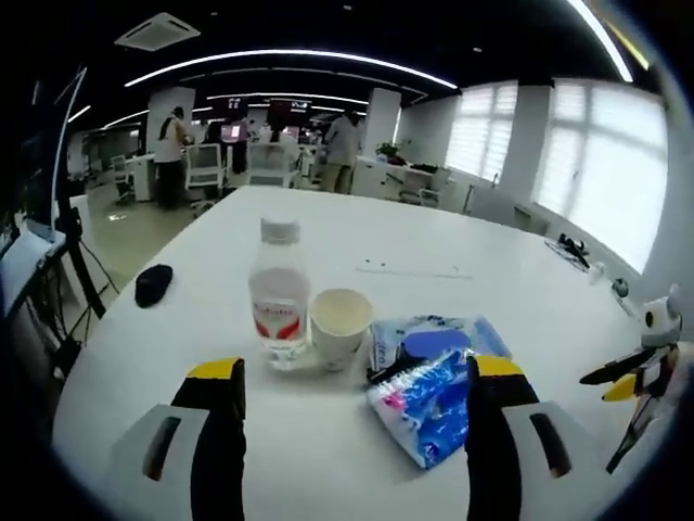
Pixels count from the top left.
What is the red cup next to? The cup is white, not red; it's next to a bottle.
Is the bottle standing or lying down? The bottle is standing upright.
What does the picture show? A gripper's two yellow-tipped fingers reach over a white table with a clear bottle, a paper cup and blue packets, in an office with people in the background.
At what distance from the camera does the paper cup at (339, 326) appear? 218 mm
